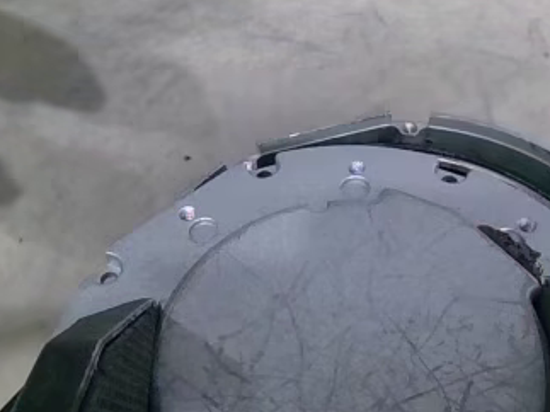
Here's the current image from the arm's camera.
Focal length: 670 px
What's the range from the camera to the lid at <356, 346> (cm)?
9.1
Which of the surface at <542, 70> and the surface at <385, 341> is at the front, depth-wise?
surface at <385, 341>
I want the one farther from the camera, the surface at <97, 346> or the surface at <85, 55>.
surface at <85, 55>
I need to know which of the surface at <300, 118> and the surface at <475, 409> is farther from the camera.
surface at <300, 118>
how far is it the surface at <97, 346> to the surface at <300, 118>
I need it in cm.
10.2
Camera distance of the surface at <443, 133> (cm)?
13.2
Find the real distance, not the image one, between the surface at <475, 409> and the lid at <356, 346>. I need it in cm.
1.8
